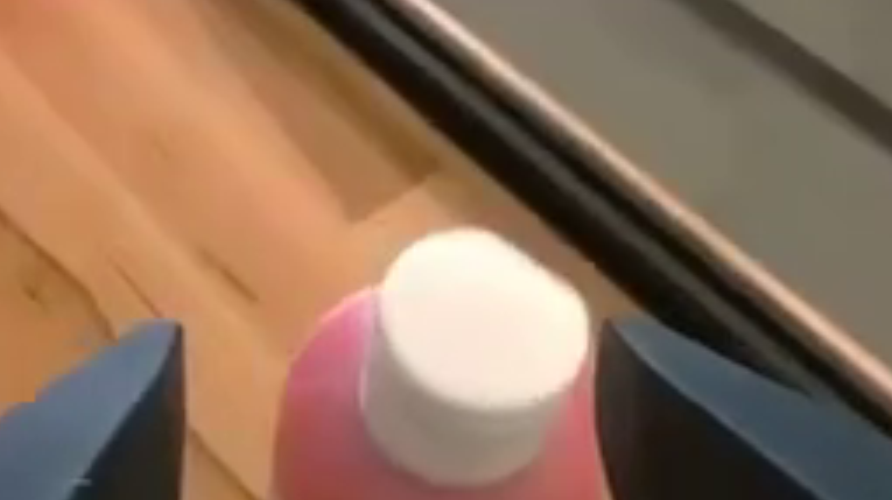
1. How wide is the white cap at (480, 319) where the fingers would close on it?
2.5cm.
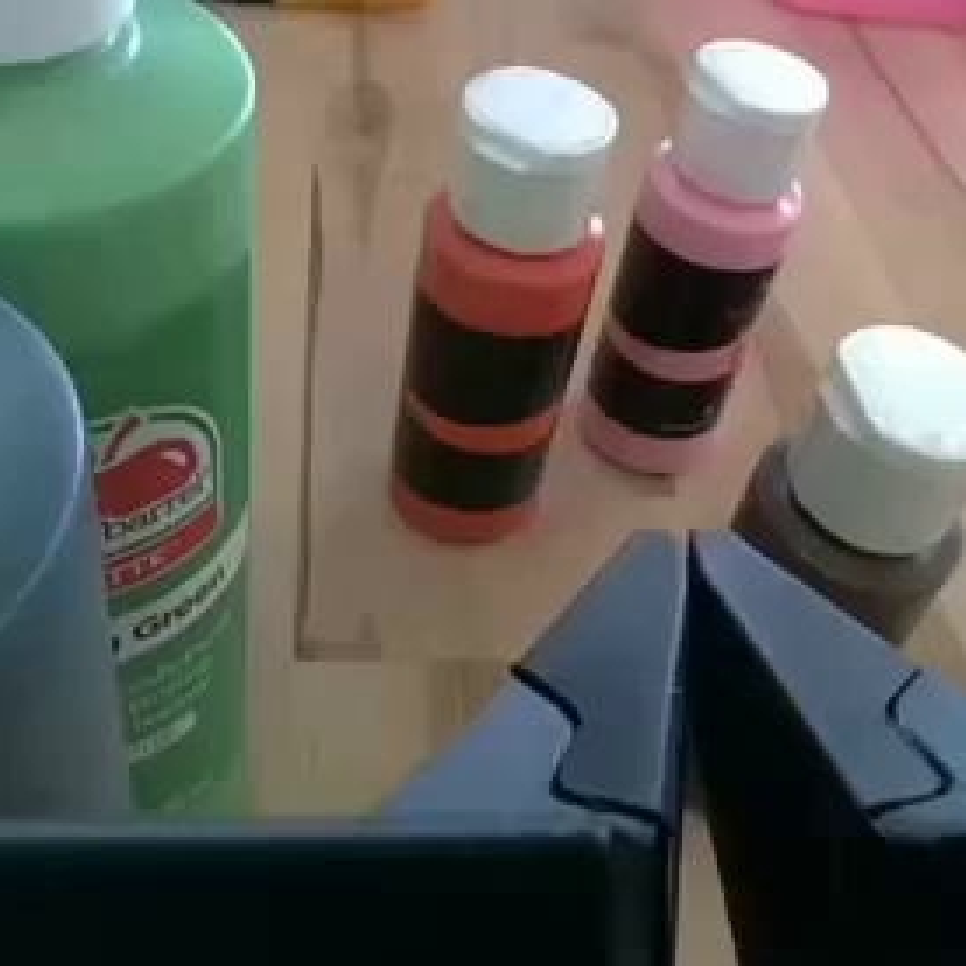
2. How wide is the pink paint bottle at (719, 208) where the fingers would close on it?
3.0cm.
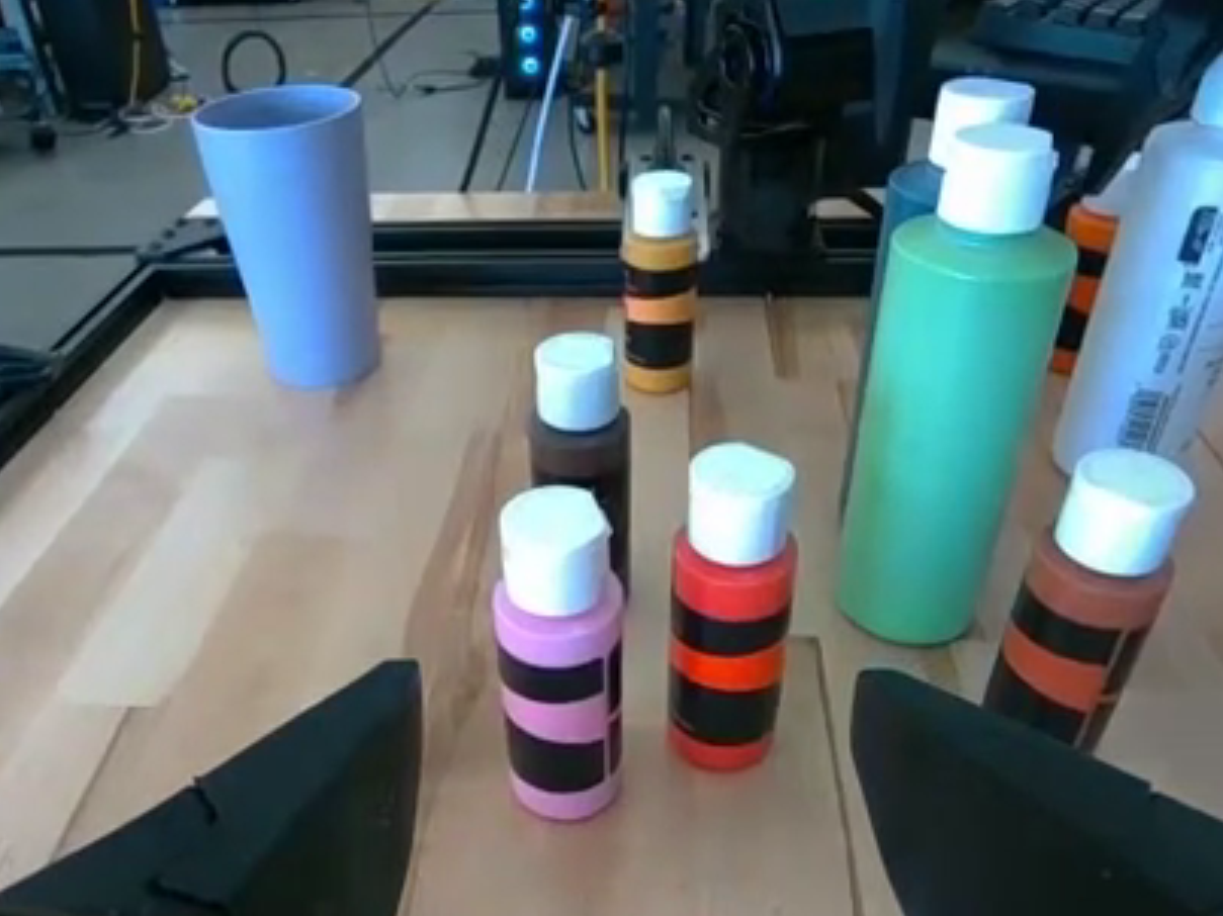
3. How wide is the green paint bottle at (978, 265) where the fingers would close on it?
4.7cm.
